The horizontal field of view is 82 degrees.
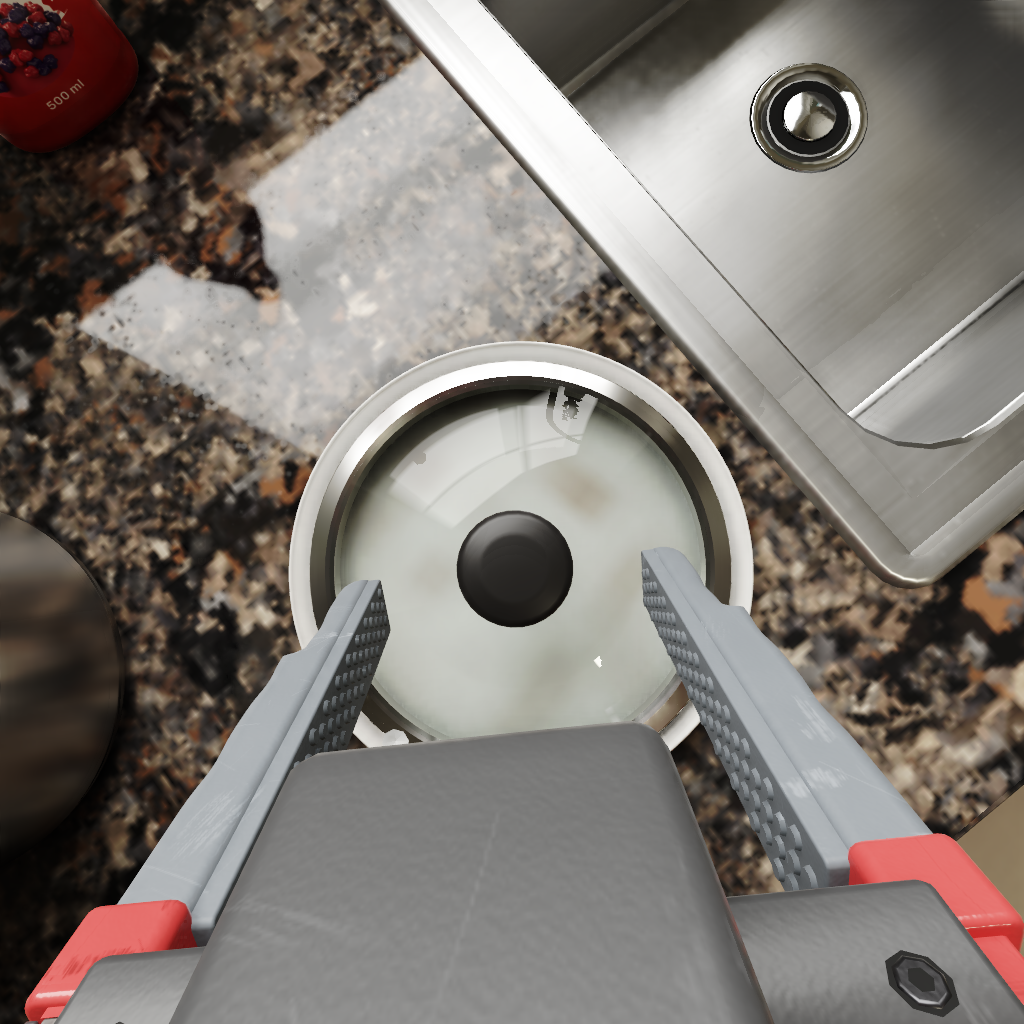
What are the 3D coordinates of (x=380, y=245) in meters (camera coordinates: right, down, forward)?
(-0.064, -0.130, 0.286)

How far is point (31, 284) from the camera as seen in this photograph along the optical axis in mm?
290

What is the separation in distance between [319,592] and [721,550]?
0.560ft

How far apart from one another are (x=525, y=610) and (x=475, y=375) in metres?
0.109

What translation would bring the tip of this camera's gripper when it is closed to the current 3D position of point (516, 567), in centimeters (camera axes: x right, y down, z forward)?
(0.1, -0.3, 3.4)

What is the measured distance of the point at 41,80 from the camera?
26.2 cm

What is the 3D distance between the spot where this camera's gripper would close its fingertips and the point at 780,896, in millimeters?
116

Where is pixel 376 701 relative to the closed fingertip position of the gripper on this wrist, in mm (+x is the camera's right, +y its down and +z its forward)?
(-57, 57, 77)

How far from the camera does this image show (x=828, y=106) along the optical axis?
45.6 cm

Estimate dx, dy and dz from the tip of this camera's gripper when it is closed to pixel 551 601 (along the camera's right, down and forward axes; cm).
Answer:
(1.3, 0.8, 3.3)

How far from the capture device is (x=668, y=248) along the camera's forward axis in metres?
0.278

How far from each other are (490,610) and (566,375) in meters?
0.110

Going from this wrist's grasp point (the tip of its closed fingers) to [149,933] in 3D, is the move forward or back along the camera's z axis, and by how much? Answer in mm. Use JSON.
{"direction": "back", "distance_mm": 101}

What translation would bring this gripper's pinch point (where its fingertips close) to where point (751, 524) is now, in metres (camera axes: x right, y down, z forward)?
(0.110, -0.017, 0.102)

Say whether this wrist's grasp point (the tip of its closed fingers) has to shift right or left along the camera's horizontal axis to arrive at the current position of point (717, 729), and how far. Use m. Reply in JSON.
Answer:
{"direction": "right", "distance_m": 0.037}

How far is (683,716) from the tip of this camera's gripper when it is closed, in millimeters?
124

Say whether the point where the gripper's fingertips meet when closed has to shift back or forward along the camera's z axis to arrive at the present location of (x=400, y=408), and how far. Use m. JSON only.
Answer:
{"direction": "forward", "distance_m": 0.086}

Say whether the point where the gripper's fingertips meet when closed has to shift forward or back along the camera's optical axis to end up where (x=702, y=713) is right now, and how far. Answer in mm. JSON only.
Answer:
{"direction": "back", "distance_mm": 52}

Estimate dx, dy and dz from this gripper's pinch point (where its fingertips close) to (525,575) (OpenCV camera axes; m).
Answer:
(0.004, -0.001, 0.033)

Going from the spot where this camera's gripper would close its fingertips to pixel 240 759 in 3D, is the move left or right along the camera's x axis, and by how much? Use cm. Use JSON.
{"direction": "left", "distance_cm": 4.6}
